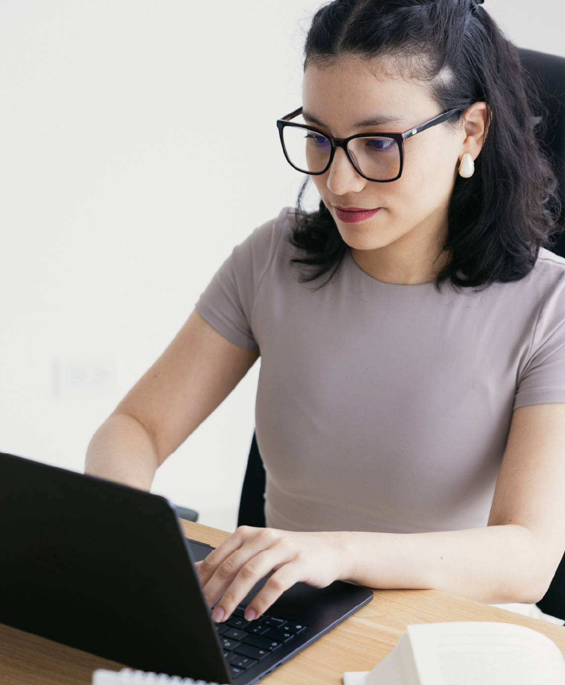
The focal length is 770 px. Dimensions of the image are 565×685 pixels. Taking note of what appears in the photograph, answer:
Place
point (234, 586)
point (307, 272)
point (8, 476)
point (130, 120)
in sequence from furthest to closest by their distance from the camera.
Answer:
1. point (130, 120)
2. point (307, 272)
3. point (234, 586)
4. point (8, 476)

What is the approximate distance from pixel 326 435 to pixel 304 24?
643 millimetres

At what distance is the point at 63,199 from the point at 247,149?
21.3 inches

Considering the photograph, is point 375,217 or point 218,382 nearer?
point 375,217

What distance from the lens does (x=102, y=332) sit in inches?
87.0

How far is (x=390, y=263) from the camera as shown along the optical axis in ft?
3.86

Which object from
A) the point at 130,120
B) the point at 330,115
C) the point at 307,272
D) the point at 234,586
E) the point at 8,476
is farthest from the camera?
the point at 130,120

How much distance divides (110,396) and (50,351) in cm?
23

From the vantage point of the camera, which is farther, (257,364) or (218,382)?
(257,364)

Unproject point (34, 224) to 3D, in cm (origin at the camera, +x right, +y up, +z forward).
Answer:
(-66, 31, 204)

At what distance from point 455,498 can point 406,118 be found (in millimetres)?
533

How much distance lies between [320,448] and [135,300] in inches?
47.2

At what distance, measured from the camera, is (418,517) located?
1.12m

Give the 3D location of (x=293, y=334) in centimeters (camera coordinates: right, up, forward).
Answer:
(2, 1, 120)

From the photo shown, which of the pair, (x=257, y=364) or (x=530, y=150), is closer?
(x=530, y=150)

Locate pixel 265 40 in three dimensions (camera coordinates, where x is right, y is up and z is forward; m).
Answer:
(-0.05, 0.84, 2.15)

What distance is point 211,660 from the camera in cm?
56

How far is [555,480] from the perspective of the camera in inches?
37.3

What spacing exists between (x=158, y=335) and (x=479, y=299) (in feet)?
4.34

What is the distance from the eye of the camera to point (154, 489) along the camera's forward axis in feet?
7.91

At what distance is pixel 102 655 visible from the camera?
0.64 metres

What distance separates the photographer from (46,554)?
591 mm

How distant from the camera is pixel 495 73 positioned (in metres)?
1.09
